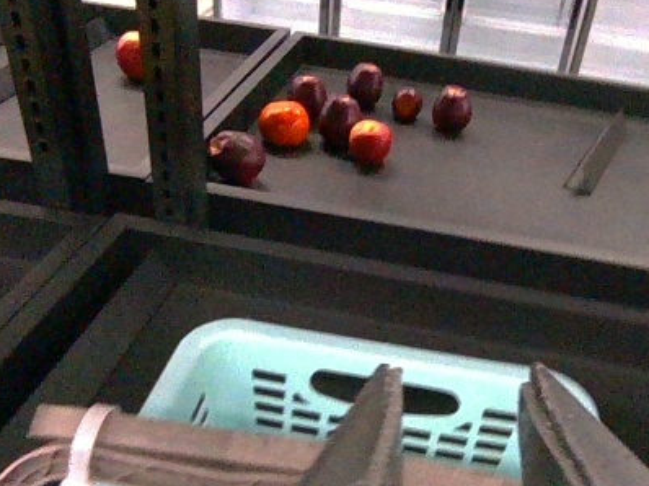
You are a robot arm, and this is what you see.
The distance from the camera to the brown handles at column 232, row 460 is 24.9 centimeters.
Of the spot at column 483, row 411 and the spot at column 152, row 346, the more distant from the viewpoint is the spot at column 152, row 346.
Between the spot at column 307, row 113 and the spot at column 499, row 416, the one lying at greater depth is the spot at column 307, row 113.
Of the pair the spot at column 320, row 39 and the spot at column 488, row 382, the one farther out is the spot at column 320, row 39.
